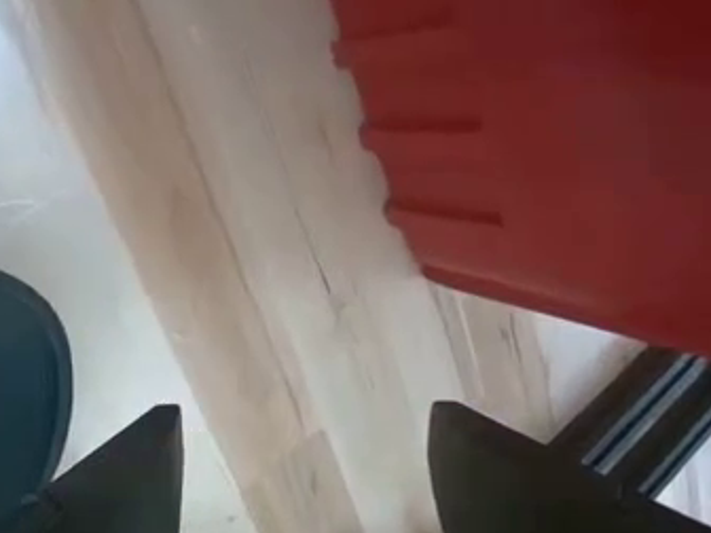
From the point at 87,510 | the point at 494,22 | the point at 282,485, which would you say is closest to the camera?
the point at 87,510

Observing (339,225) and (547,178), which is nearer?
(547,178)

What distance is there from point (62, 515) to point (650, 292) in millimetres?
173

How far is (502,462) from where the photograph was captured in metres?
0.09

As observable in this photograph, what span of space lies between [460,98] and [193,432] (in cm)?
14.0

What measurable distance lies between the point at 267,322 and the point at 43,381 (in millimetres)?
93

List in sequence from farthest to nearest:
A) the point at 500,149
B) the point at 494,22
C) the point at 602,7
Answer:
the point at 500,149 → the point at 494,22 → the point at 602,7

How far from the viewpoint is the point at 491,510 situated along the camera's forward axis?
0.09 meters

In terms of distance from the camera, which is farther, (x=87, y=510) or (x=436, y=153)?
(x=436, y=153)

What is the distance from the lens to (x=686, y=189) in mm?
170

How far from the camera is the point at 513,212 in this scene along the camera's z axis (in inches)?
8.76

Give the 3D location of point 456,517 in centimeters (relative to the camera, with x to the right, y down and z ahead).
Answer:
(1.4, 3.5, 9.7)

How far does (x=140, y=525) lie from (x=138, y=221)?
15.3 centimetres

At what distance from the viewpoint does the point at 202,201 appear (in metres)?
0.23

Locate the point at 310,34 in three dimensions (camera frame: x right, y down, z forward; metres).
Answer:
(-0.017, -0.081, 0.247)

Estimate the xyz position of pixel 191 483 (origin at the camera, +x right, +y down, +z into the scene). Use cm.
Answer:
(-5.9, 7.8, 23.6)

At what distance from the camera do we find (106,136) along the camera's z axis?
0.662ft

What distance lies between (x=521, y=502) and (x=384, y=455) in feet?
0.74

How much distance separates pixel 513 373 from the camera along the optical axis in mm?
352

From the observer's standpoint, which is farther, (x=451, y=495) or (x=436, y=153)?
(x=436, y=153)

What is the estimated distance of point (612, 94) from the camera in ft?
0.56

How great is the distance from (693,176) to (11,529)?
158 millimetres

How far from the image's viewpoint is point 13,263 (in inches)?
7.37
